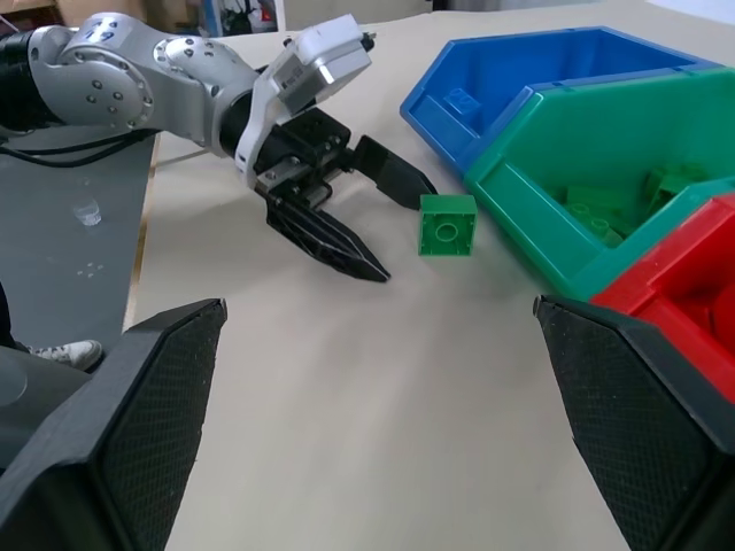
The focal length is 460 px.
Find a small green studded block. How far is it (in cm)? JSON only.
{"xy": [448, 215], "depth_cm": 26.4}
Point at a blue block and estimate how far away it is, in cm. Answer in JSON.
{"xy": [480, 80], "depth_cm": 37.5}
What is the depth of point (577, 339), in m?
0.09
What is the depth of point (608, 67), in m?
0.38
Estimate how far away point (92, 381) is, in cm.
6.5
